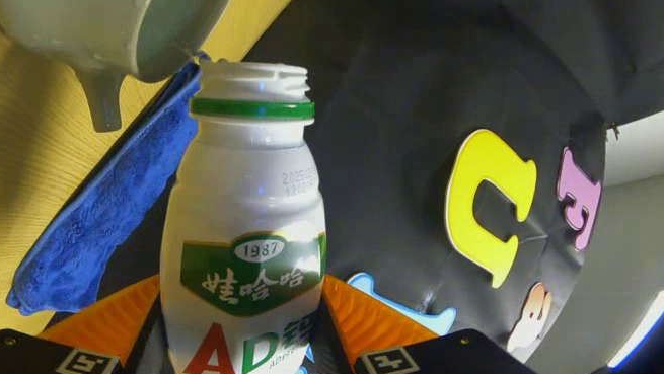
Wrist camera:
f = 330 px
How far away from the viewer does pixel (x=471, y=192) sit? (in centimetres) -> 56.4
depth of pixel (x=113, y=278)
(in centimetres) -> 36.7
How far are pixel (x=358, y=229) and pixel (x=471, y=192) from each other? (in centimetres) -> 24.2
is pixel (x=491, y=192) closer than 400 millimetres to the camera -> No.
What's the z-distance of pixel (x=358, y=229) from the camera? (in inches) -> 18.9
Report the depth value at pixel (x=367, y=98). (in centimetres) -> 52.7
